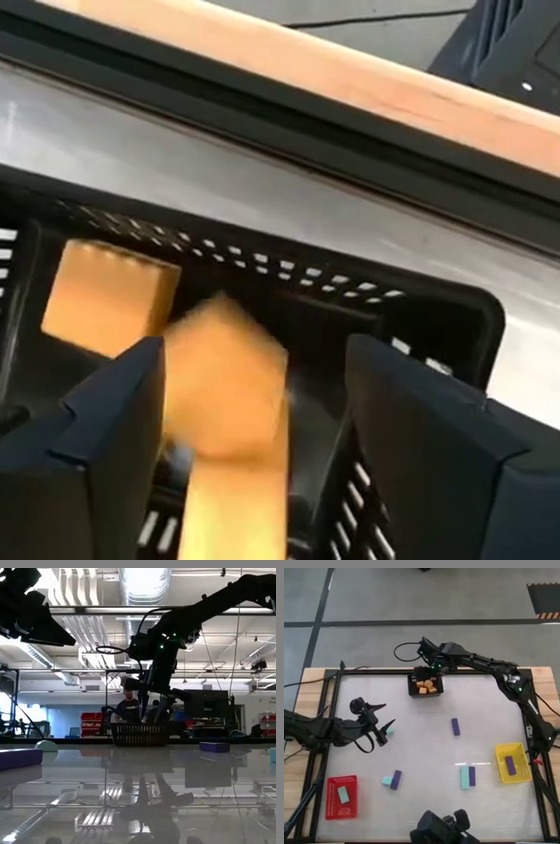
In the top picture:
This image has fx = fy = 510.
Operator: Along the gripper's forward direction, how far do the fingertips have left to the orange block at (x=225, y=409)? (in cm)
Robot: 2.1 cm.
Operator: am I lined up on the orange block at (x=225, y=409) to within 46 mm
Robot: Yes
